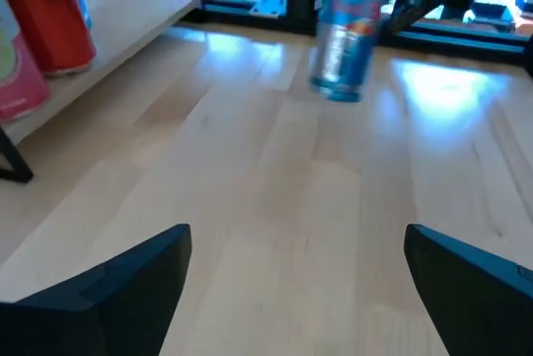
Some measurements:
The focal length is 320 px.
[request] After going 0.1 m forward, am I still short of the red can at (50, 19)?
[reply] yes
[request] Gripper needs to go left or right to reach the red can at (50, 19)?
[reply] Easy: left.
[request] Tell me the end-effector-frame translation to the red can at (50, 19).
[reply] Move 0.189 m left, 0.092 m up and 0.195 m forward.
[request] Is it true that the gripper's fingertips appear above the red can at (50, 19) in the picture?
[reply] No.
